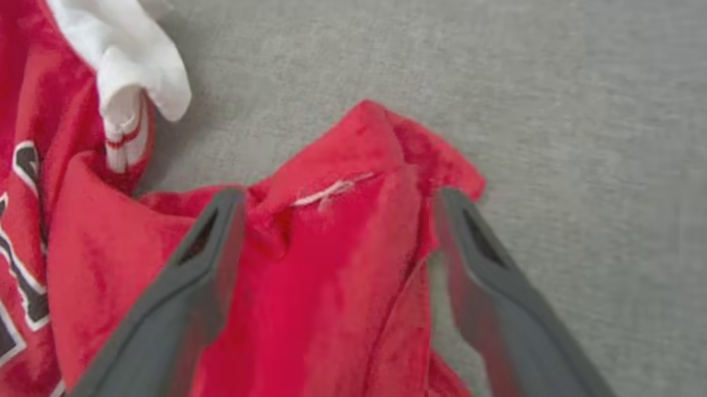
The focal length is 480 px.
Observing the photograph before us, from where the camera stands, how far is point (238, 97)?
0.19m

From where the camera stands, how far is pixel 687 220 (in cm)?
15.7

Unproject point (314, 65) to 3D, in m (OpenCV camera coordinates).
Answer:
(-0.016, -0.055, 0.193)

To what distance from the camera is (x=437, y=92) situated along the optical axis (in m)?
0.18

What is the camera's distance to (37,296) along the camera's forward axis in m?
0.16

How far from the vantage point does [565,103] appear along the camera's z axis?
175 millimetres

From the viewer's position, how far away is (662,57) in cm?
17.8

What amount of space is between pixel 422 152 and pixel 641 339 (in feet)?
0.29

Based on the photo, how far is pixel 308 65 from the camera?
19.4 cm

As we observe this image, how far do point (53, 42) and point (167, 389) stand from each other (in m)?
0.19

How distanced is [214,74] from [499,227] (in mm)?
129

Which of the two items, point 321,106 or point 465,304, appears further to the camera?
point 321,106

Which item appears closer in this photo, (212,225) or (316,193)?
(212,225)

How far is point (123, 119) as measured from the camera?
0.16 m

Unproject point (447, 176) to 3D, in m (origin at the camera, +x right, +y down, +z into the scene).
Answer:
(0.031, -0.008, 0.161)

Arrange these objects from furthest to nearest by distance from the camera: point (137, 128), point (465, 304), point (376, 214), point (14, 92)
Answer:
point (14, 92)
point (137, 128)
point (376, 214)
point (465, 304)

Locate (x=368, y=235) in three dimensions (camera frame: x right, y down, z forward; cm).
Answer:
(0.4, 1.1, 14.5)

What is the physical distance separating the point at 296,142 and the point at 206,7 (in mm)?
87

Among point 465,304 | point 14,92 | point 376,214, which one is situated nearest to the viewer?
point 465,304

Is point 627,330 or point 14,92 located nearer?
point 627,330

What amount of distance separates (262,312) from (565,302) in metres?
0.10

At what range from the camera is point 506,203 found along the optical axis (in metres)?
0.17

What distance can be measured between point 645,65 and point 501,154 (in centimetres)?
6.6
